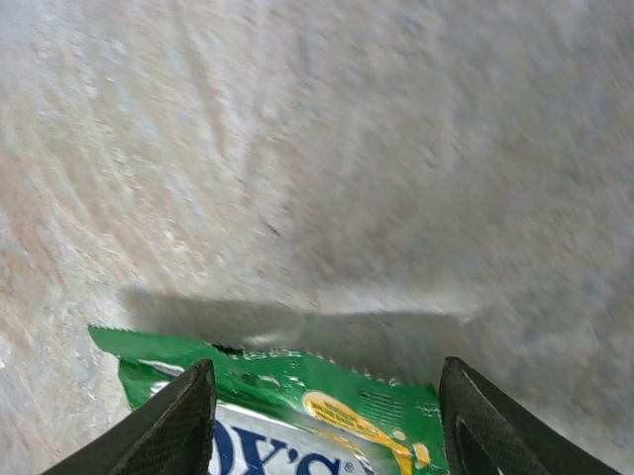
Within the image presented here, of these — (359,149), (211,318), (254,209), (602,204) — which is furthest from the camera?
(211,318)

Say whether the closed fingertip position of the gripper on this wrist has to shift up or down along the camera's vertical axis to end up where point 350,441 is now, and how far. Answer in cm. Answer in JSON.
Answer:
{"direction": "down", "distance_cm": 2.2}

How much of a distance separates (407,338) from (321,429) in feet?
0.123

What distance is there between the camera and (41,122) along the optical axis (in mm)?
158

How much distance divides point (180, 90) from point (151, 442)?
96 mm

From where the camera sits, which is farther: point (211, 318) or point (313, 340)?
point (211, 318)

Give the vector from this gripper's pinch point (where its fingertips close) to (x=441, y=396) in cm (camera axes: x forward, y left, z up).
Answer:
(0.3, -2.9, -0.5)

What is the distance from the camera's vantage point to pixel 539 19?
0.070 m

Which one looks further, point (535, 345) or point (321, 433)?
point (321, 433)

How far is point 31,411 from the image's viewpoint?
26.4cm

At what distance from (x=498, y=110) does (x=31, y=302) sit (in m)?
0.247

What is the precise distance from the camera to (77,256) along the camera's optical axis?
0.174m

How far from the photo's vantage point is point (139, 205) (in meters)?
0.142

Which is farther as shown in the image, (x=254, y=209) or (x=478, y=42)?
(x=254, y=209)

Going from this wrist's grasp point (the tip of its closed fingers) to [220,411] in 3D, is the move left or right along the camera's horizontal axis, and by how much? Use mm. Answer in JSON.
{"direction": "left", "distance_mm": 34}

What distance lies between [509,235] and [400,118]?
3.5 centimetres

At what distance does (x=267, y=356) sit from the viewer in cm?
11.6

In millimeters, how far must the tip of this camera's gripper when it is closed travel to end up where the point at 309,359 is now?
16

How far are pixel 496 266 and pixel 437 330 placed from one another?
0.023 meters

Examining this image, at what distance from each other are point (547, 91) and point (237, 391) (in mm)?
115

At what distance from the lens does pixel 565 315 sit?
0.082 metres

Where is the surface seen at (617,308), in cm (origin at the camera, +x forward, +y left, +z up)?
(7.7, -6.0, -1.4)

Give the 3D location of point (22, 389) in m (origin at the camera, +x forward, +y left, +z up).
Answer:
(0.259, 0.202, -0.103)

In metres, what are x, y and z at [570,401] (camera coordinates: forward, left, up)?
(0.087, -0.056, -0.037)

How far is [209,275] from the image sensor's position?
134 mm

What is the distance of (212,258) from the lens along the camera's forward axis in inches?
5.14

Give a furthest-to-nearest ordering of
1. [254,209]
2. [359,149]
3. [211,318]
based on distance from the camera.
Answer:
[211,318], [254,209], [359,149]
